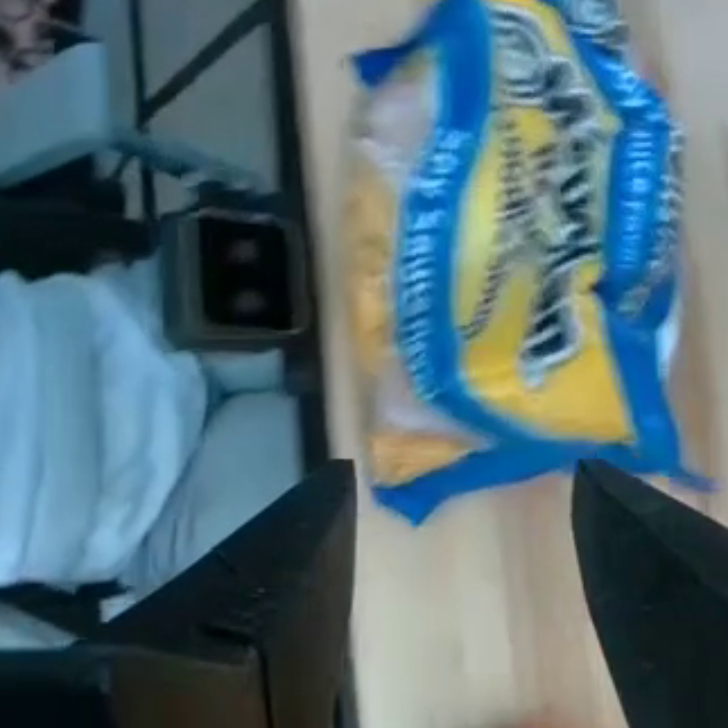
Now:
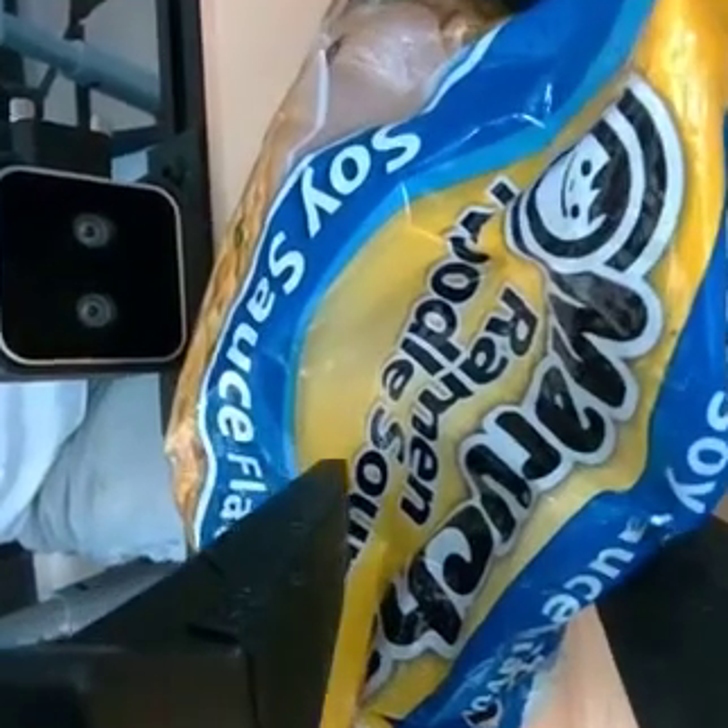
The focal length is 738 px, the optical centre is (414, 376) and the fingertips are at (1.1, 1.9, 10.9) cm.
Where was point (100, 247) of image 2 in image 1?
[250, 262]
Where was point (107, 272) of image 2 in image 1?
[254, 277]
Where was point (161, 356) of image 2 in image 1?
[290, 332]
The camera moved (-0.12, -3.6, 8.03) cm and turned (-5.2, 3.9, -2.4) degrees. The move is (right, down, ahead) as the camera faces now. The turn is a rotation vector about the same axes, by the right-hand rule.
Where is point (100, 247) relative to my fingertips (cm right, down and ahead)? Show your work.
Match in image 1: (250, 262)
Lens distortion: small
Corrected for the turn = (250, 262) rotated by (5.2, -3.9, 2.4) degrees = (199, 181)
Disparity in x = 199 - 100 = 99 px
Pixels from centre = 199 - 414 = -215 px
Depth = (focal length * move right - pixels from centre * move ahead) / disparity = (738 * (-0.12) - (-215) * 8.03) / 99 = (-88.56 - (-1726.45)) / 99 = 1637.89 / 99 = 16.5 cm
Right of the camera = (x - centre x) * depth / focal length = (100 - 414) * 16.5 / 738 = -7.0 cm
Down from the camera = (y - centre y) * depth / focal length = (247 - 376) * 16.5 / 738 = -2.9 cm
From the fingertips = (right, down, depth) - fingertips = (-7.0, -2.9, 16.5) - (1.1, 1.9, 10.9) = (-8.1, -4.8, 5.6) cm
Would closing now pinch that exact spot? no
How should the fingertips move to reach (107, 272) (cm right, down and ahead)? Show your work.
Match in image 1: (254, 277)
Lens distortion: small
Corrected for the turn = (254, 277) rotated by (5.2, -3.9, 2.4) degrees = (203, 197)
Disparity in x = 203 - 107 = 96 px
Pixels from centre = 203 - 414 = -211 px
Depth = (focal length * move right - pixels from centre * move ahead) / disparity = (738 * (-0.12) - (-211) * 8.03) / 96 = (-88.56 - (-1694.33)) / 96 = 1605.77 / 96 = 16.7 cm
Right of the camera = (x - centre x) * depth / focal length = (107 - 414) * 16.7 / 738 = -6.9 cm
Down from the camera = (y - centre y) * depth / focal length = (272 - 376) * 16.7 / 738 = -2.4 cm
From the fingertips = (right, down, depth) - fingertips = (-6.9, -2.4, 16.7) - (1.1, 1.9, 10.9) = (-8.0, -4.3, 5.8) cm
Would closing now pinch that exact spot? no
